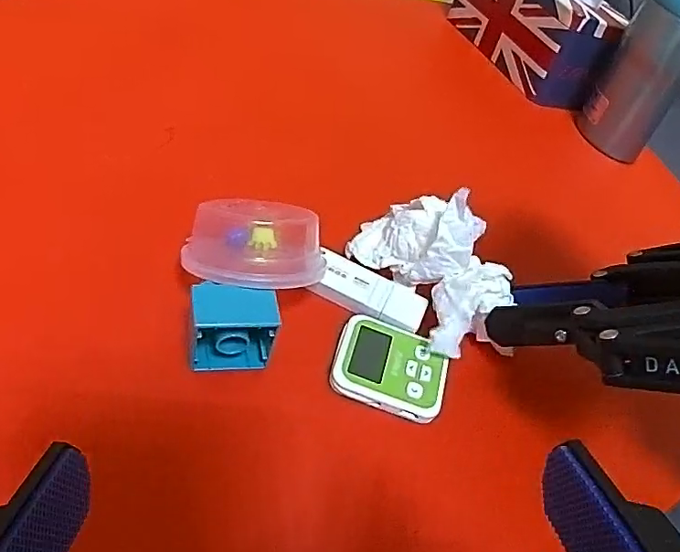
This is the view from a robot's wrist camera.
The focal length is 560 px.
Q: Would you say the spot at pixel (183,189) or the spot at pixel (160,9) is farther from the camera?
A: the spot at pixel (160,9)
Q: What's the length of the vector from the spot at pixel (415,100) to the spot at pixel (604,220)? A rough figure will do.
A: 6 inches
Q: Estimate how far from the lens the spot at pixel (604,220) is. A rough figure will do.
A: 15 inches
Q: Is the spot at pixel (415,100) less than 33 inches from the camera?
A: yes
